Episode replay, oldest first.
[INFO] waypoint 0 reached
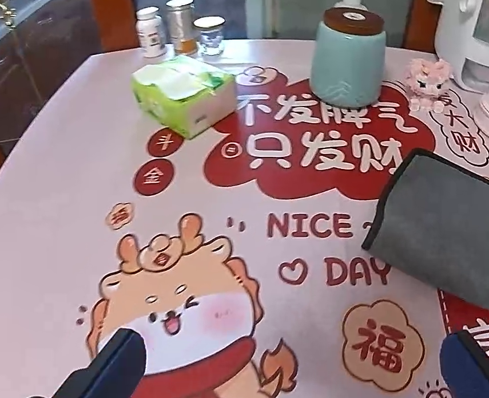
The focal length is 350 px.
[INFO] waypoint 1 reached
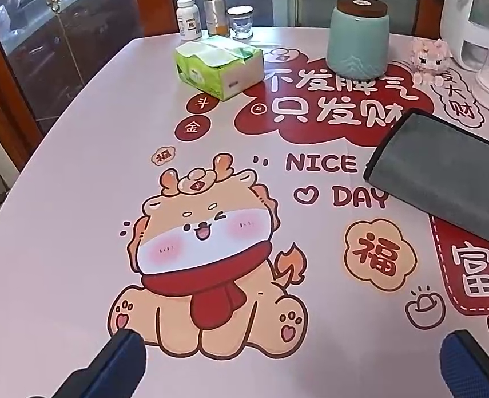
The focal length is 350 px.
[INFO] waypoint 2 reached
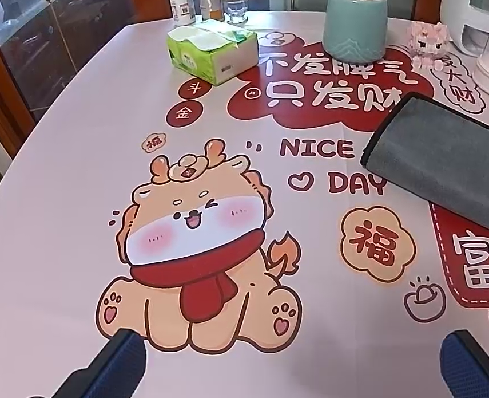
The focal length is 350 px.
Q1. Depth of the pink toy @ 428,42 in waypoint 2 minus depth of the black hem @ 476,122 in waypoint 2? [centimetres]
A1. 8.1cm

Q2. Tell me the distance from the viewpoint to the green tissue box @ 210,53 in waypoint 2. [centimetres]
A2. 51.0cm

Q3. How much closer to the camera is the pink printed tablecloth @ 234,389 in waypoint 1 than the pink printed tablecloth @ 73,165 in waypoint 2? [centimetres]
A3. 19.6cm

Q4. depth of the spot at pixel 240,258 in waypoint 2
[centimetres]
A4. 35.3cm

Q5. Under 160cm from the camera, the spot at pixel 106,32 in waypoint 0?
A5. yes

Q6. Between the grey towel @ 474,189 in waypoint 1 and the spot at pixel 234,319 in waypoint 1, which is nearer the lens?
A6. the spot at pixel 234,319 in waypoint 1

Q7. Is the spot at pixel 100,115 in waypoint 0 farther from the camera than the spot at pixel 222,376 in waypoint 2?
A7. yes

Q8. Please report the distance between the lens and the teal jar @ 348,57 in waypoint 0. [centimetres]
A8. 44.6cm

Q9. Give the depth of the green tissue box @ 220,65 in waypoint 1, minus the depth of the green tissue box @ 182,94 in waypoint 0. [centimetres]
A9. 8.4cm

